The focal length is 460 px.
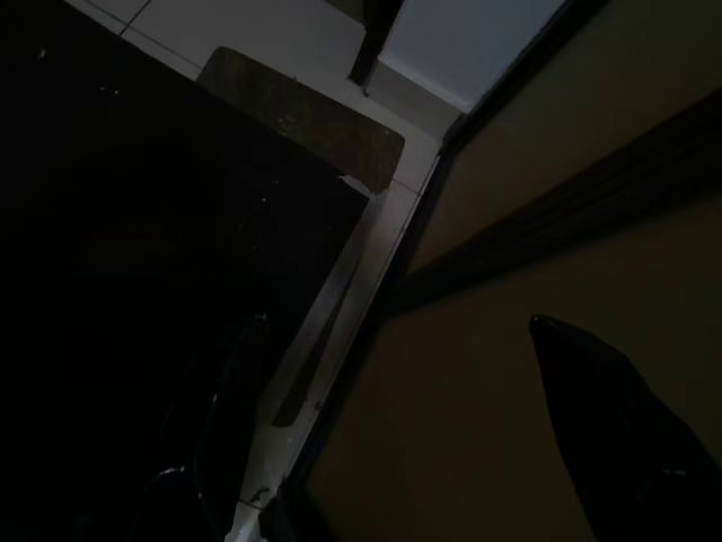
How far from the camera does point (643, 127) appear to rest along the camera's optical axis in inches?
13.48

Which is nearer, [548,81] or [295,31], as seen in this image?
[548,81]

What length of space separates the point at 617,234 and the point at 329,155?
624mm

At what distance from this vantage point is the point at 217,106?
812 millimetres

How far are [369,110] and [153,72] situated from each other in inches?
15.44

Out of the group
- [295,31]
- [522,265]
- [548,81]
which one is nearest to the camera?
[522,265]

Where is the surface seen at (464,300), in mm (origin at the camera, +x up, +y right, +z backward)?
(-37, 107, -486)

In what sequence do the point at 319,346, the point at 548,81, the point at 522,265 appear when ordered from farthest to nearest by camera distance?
the point at 319,346
the point at 548,81
the point at 522,265

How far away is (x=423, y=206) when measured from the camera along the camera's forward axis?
0.86 m

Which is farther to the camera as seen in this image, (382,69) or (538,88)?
(382,69)

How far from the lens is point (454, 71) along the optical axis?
30.80 inches

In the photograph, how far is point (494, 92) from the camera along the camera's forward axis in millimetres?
748

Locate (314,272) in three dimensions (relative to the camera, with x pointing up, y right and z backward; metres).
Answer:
(-0.012, -0.084, -0.793)

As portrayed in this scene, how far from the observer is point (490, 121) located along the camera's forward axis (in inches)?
29.80

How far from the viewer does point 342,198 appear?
84.2 centimetres

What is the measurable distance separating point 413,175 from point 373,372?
42.1 cm

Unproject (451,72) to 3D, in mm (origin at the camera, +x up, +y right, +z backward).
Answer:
(331, 152, -786)

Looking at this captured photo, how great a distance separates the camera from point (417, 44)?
2.508ft

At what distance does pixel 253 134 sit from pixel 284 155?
0.07 m

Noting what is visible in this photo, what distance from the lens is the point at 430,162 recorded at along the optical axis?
3.011 feet

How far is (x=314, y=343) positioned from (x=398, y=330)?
18.4 cm

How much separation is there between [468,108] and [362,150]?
0.21 meters

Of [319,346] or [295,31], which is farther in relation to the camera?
[295,31]
